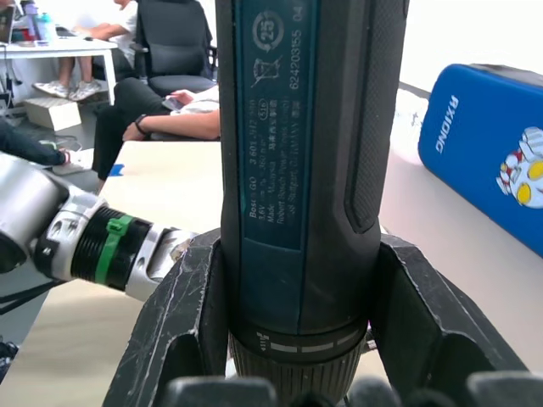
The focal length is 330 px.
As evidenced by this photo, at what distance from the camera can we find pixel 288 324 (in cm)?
7.3

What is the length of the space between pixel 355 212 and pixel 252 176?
0.069 feet

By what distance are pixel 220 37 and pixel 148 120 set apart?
3.196 feet

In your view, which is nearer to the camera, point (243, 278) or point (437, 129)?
point (243, 278)

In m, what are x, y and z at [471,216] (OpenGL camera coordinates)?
(0.309, -0.024, -0.512)

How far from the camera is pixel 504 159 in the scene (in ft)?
1.55

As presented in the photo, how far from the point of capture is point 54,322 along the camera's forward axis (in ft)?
0.97

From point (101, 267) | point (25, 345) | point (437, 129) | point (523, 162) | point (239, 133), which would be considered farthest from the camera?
point (437, 129)

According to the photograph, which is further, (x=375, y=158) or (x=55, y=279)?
(x=55, y=279)

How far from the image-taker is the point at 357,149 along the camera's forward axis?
61 mm

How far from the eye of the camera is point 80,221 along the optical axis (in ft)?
0.73

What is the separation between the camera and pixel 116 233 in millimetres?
226

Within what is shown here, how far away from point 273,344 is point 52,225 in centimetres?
20.7

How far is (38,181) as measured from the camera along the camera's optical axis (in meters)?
0.22

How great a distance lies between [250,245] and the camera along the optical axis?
2.70 inches

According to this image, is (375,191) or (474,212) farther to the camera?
(474,212)

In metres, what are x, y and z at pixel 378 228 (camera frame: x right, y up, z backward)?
(0.023, -0.006, -0.072)

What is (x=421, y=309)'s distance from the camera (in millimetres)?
61

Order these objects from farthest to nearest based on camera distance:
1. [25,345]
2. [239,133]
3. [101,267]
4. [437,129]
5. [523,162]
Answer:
[437,129], [523,162], [25,345], [101,267], [239,133]

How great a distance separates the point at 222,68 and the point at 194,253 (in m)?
0.04

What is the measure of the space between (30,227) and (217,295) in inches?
8.18

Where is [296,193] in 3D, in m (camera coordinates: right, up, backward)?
(0.004, 0.001, -0.061)

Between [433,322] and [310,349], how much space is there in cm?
2.9
